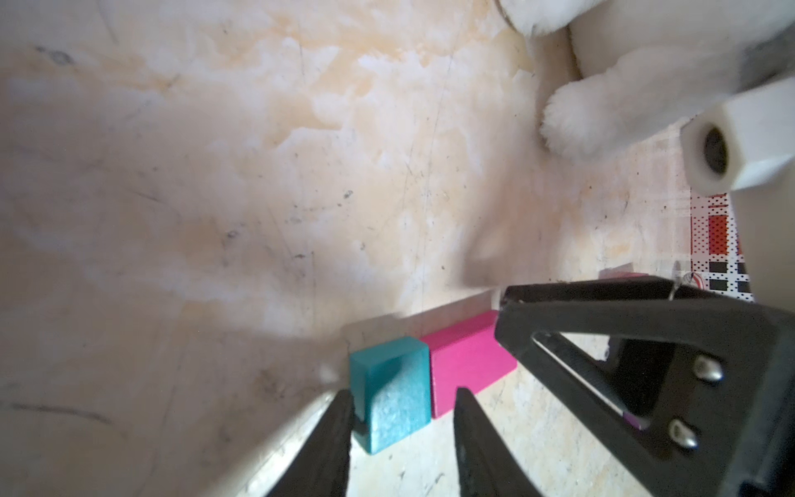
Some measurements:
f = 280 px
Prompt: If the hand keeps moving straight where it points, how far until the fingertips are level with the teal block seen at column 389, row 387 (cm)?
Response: 0.7cm

